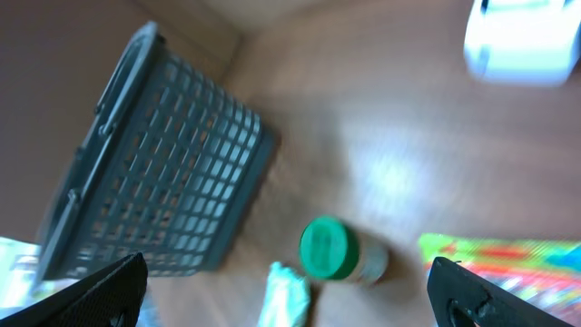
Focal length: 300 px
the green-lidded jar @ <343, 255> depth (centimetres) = 28.7
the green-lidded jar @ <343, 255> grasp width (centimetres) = 5.4
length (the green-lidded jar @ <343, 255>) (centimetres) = 9.7
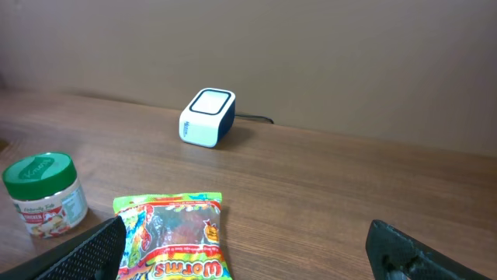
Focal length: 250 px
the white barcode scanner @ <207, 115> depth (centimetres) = 50.3
